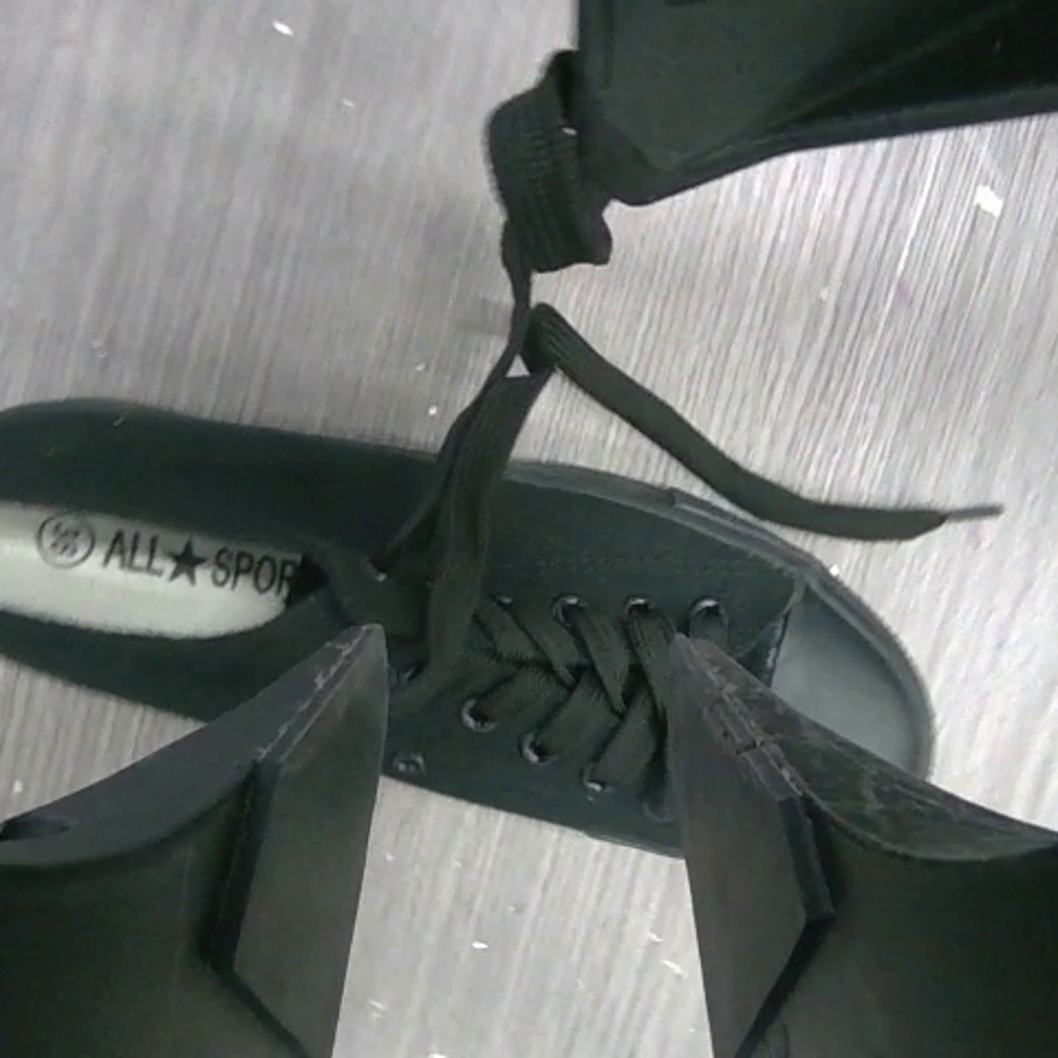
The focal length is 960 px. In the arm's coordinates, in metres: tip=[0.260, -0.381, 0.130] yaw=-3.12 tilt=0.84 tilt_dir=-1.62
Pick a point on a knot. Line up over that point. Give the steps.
Knot: at (549, 199)
Where the gripper would land: (502, 608)
Offset right in the picture ≈ 0.002 m
Offset up in the picture ≈ 0.063 m
Picture right, in the arm's axes = (cos(yaw), sin(yaw)) = (cos(-3.12), sin(-3.12)) = (-1.000, -0.022)
Picture up, in the arm's axes = (-sin(yaw), cos(yaw)) = (0.022, -1.000)
Move = offset right · picture right + offset up · picture up = 0.002 · (-1.000, -0.022) + 0.063 · (0.022, -1.000) = (-0.001, -0.063) m
Target = tip + move = (0.260, -0.381) + (-0.001, -0.063) = (0.259, -0.444) m
Distance to move = √((-0.001)² + (-0.063)²) = 0.063 m
Lined up before the move (within 0.02 m)? 0.063 ≥ 0.02, so no
